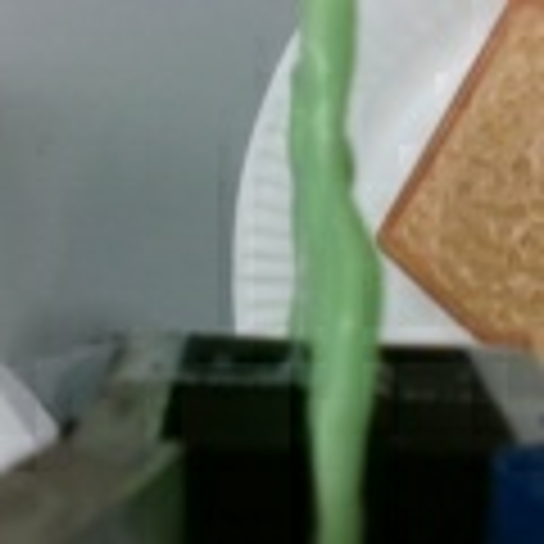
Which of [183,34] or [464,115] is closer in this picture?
[464,115]

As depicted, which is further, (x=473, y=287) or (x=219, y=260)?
(x=219, y=260)

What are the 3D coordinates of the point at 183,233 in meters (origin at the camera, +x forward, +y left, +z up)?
(0.306, 0.049, 0.027)

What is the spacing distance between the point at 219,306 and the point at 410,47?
0.137m

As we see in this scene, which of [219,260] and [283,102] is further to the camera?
[219,260]

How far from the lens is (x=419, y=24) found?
19.9 cm

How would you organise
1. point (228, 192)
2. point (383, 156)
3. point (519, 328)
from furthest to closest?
point (228, 192), point (383, 156), point (519, 328)

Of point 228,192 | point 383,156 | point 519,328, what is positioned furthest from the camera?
point 228,192

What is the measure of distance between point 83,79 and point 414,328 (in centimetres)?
22.0

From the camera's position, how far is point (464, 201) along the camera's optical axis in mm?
188

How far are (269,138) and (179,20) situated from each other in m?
0.098

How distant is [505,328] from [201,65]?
179mm

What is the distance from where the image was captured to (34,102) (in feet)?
1.204

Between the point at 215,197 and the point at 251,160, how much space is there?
55 mm

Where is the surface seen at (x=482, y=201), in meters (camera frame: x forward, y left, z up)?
(0.184, -0.050, 0.025)

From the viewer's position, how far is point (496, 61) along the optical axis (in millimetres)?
179

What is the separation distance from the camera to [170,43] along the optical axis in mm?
302

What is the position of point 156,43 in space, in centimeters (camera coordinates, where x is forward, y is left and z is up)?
(30.7, 6.1, 11.1)

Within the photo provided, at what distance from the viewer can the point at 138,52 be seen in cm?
31.5

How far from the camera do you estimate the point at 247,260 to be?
0.812ft

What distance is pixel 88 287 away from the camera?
0.350 metres

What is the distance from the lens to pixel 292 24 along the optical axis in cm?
25.6

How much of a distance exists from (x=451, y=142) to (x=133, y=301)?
189 mm
